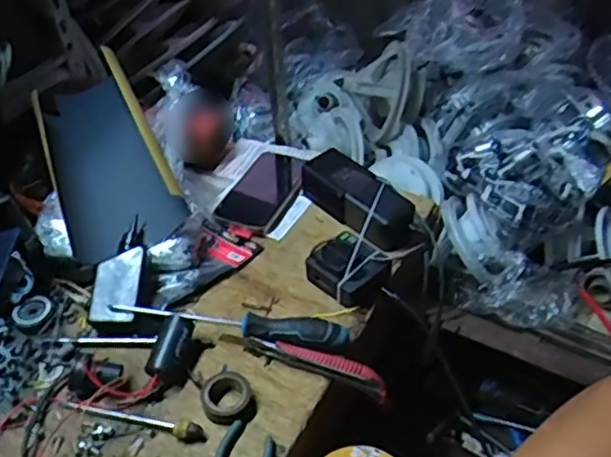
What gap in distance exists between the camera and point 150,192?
799 mm

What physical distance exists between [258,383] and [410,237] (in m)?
0.263

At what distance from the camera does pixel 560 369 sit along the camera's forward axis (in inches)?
30.34

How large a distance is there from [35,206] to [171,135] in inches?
7.74

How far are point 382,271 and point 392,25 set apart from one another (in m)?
0.480

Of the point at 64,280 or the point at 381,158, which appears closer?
the point at 64,280

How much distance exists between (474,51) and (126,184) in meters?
0.532

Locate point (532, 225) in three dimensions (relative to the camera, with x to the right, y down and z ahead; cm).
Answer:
(30.6, -0.4, 87.6)

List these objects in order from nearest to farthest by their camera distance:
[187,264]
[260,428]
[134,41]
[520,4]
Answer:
[260,428] → [187,264] → [520,4] → [134,41]

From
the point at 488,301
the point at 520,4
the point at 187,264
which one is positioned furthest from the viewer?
the point at 520,4

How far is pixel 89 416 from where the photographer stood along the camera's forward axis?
65.1 cm

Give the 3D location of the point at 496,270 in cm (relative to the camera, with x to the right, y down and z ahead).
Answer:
(26.2, 5.8, 89.4)

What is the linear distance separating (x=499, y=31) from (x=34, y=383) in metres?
0.780

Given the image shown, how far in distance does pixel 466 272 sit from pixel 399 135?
272mm

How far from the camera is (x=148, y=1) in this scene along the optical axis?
1.175m

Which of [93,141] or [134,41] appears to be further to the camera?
[134,41]

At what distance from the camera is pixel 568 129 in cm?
87.6

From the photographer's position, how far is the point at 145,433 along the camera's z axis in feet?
2.082

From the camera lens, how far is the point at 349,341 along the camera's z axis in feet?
2.274

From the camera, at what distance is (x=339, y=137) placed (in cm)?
103.6

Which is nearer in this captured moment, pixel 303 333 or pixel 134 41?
pixel 303 333

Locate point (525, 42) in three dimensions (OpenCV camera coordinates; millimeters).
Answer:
(340, -287, 1003)

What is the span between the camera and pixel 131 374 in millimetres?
687
